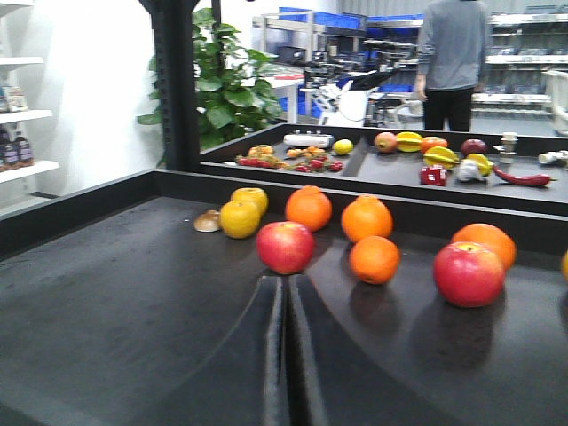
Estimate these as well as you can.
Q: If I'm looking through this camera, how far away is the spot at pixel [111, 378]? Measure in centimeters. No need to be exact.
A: I'd say 52 centimeters.
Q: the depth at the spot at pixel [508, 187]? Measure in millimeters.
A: Depth: 1203 millimeters.
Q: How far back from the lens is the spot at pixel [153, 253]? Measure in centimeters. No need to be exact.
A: It's roughly 84 centimeters from the lens.
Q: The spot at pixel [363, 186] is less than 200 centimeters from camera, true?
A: Yes.
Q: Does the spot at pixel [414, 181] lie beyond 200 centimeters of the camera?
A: No.
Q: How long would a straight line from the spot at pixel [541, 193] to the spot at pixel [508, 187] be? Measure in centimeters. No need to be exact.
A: I'd say 8 centimeters.
